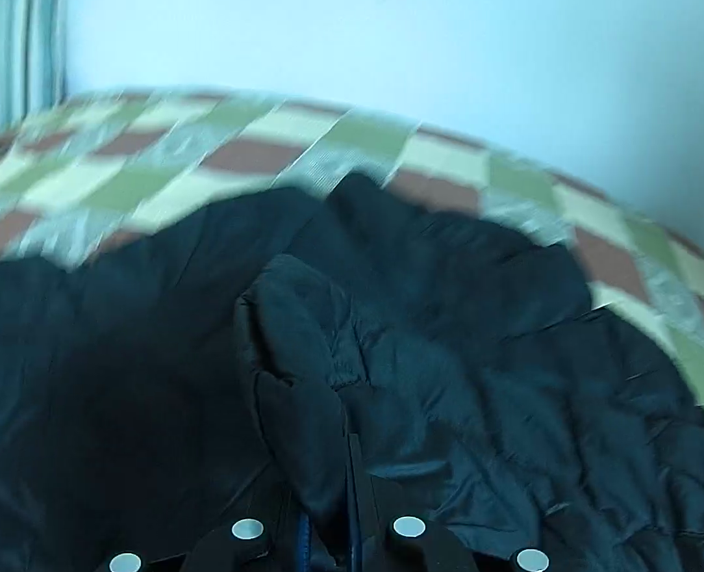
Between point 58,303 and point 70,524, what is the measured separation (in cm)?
13.9

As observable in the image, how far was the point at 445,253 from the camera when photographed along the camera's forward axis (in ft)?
0.883

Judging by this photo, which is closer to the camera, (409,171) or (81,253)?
(81,253)

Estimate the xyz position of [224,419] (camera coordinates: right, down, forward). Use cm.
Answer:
(-5.6, 5.8, 16.1)

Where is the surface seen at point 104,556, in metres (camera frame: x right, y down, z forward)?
(-0.094, 0.099, 0.103)

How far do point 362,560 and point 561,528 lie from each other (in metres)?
0.134

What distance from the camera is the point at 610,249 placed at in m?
0.370

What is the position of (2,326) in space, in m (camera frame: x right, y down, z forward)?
(-0.202, 0.013, 0.164)

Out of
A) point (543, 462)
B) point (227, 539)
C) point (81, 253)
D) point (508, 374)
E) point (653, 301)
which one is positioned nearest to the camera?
point (227, 539)

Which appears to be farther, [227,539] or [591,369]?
[591,369]

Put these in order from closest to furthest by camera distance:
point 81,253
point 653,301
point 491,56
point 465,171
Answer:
point 81,253
point 653,301
point 465,171
point 491,56

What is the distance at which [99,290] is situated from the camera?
210mm

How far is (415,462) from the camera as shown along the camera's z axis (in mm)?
156

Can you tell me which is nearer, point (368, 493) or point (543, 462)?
point (368, 493)

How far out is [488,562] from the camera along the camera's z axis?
61mm

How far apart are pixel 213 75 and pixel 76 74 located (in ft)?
1.465

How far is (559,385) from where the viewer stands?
20.4 cm

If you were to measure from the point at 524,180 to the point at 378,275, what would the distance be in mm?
319

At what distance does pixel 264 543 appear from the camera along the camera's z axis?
0.064 m

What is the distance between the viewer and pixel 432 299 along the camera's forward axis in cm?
23.7

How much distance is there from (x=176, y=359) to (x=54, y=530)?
0.102m

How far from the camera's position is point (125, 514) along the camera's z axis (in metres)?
0.119

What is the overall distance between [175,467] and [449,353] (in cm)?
14.8
